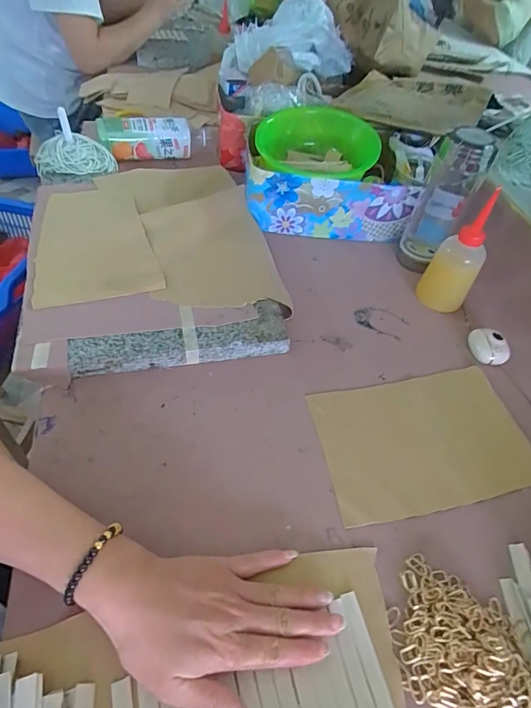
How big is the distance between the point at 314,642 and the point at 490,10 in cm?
168.7

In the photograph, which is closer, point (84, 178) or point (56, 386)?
point (56, 386)

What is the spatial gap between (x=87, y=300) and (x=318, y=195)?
360 millimetres

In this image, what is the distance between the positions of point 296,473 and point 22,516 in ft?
0.773

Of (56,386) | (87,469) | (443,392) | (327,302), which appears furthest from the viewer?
(327,302)

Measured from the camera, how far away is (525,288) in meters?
0.564

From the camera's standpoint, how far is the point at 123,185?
645 mm

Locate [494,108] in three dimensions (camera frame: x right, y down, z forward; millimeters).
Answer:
(464, -498, 836)

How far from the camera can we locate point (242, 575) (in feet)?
1.084

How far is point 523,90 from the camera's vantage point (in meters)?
1.090

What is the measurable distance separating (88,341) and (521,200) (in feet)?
2.082

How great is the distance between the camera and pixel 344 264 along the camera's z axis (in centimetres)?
63.5

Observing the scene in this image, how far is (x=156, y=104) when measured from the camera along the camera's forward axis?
3.022 ft

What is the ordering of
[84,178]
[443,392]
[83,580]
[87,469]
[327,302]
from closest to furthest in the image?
[83,580] → [87,469] → [443,392] → [327,302] → [84,178]

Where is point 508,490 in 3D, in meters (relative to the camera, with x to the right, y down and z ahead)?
(0.248, 0.139, 0.420)

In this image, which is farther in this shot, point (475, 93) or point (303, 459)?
point (475, 93)

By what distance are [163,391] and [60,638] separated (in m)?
0.228

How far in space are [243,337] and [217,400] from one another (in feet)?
0.270

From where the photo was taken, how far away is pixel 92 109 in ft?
3.096

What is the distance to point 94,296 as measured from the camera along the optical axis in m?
0.495

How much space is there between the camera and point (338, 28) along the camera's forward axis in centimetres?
86.0

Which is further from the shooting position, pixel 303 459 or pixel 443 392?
pixel 443 392

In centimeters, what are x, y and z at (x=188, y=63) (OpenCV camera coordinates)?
(-19.7, -74.4, 105.7)
